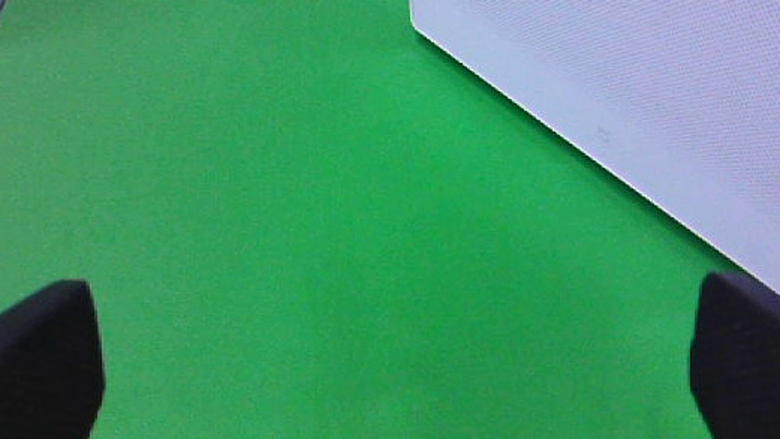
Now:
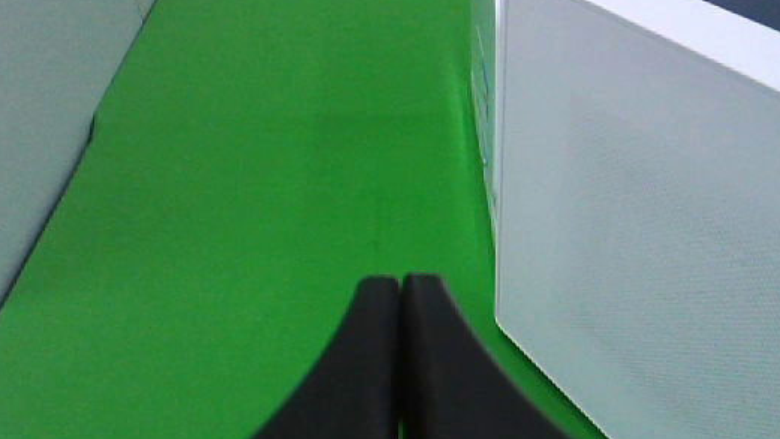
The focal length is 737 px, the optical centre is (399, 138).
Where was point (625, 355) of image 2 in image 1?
[505, 12]
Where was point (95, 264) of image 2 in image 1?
[58, 17]
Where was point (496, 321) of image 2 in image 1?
[413, 26]
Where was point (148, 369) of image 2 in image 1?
[119, 87]
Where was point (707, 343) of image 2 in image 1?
out of view
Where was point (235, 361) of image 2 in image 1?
[193, 76]
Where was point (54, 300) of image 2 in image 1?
[26, 46]
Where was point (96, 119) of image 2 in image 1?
out of view
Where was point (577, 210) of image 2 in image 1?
out of view
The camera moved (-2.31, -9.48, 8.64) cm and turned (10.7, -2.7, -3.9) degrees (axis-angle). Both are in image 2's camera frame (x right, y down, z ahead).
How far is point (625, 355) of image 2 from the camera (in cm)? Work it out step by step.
In image 1: (505, 12)
Lens distortion: small
With the camera's turn undone = (505, 12) rotated by (-10.7, 2.7, 3.9) degrees = (543, 159)
Parallax in y = 159 - 355 = -196 px
Pixels from centre = 159 - 138 = 21 px
Depth = (focal length × move down - pixels from centre × move ahead) / parallax = (737 × (-9.48) - 21 × 8.64) / (-196) = (-6986.76 - 181.44) / (-196) = -7168.2 / (-196) = 36.6 cm
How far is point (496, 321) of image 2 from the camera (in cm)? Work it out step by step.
In image 1: (413, 26)
Lens distortion: small
With the camera's turn undone = (413, 26) rotated by (-10.7, 2.7, 3.9) degrees = (450, 167)
Parallax in y = 167 - 321 = -154 px
Pixels from centre = 167 - 138 = 29 px
Depth = (focal length × move down - pixels from centre × move ahead) / parallax = (737 × (-9.48) - 29 × 8.64) / (-154) = (-6986.76 - 250.56) / (-154) = -7237.32 / (-154) = 47.0 cm
